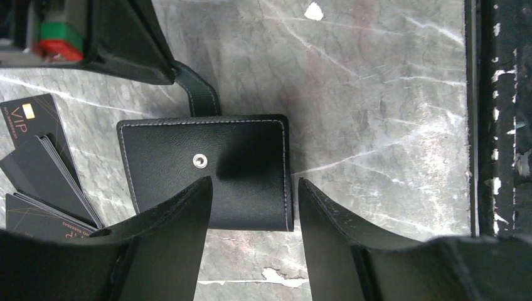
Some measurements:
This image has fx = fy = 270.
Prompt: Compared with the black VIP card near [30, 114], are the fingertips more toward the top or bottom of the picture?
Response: Bottom

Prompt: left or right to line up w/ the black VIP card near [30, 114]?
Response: Left

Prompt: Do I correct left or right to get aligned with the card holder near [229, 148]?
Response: Left

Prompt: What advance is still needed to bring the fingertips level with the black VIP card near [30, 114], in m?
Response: Approx. 0.071 m

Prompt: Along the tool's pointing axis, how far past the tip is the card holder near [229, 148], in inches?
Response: Approx. 0.8 in

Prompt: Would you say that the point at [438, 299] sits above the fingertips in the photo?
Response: No

